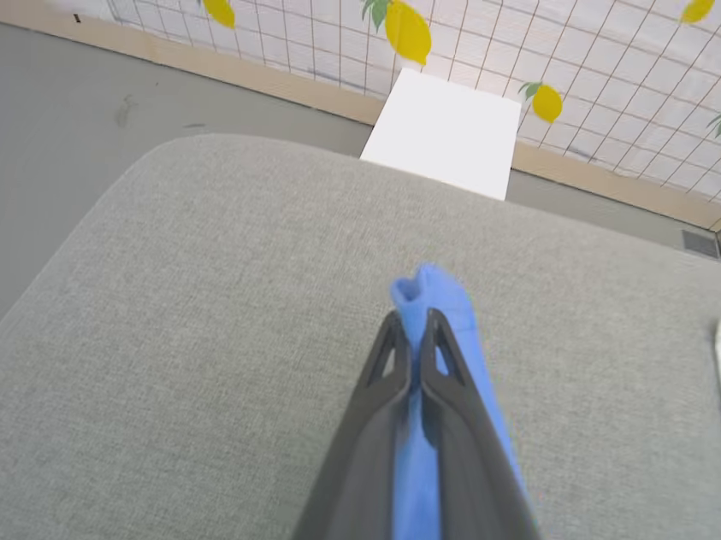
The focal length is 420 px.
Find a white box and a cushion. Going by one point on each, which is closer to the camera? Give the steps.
White box: pixel (442, 128), depth ~ 68.0 cm
Cushion: pixel (153, 342), depth ~ 23.2 cm
Compare the depths: 23.2 < 68.0
Closer: cushion
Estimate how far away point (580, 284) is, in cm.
28.3
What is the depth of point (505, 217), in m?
0.31
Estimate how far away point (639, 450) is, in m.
0.23
